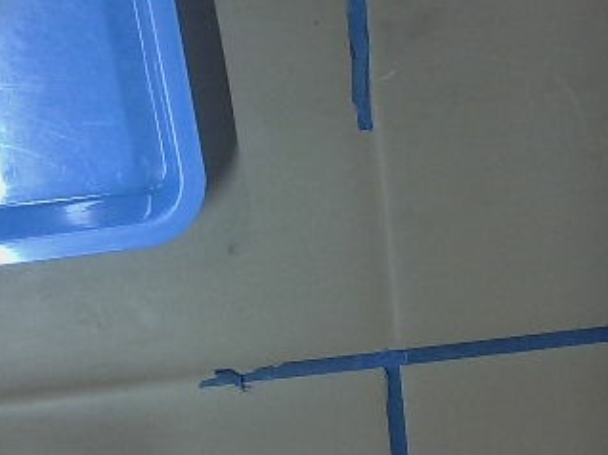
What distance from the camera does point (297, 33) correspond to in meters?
0.458

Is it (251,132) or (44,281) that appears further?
(44,281)

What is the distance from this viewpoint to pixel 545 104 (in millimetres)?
467

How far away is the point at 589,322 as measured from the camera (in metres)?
0.508

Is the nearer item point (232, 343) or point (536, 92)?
point (536, 92)

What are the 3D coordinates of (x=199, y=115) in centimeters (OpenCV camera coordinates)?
(-5.5, -5.9, 47.4)

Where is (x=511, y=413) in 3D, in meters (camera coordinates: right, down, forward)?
(0.124, 0.111, 0.528)

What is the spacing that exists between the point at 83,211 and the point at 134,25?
0.336 ft

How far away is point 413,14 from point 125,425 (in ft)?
0.954

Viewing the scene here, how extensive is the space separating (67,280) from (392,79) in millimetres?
212

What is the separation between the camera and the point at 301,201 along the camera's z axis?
19.22 inches

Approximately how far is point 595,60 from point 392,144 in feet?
0.380

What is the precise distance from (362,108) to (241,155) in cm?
7.0

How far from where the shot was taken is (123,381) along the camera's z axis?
528 mm

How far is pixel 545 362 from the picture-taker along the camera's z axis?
1.695ft

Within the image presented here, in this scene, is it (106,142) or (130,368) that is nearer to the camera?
(106,142)

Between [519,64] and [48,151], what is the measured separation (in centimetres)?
25.4

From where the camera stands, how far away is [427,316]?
0.509 m

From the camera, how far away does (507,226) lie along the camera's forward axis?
49.0 cm

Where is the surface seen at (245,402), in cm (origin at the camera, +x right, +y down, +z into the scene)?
(-3.4, 10.3, 53.0)

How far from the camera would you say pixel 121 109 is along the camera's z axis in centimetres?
47.4
